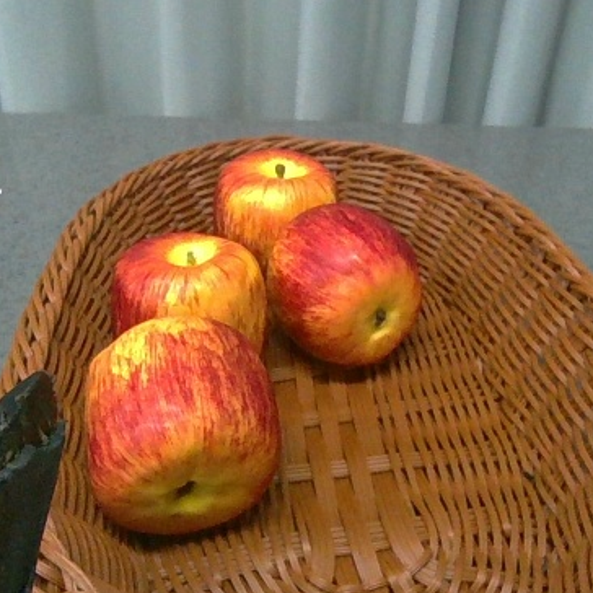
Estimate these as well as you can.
Q: Based on the wrist camera image, which vertical direction must the end effector shift to point directly at the basket @ (439, 492)? down
Which way should the end effector shift to line up with the basket @ (439, 492), left or right? right
What distance along the pointing axis separates the jaws from the basket @ (439, 492)? 91 mm
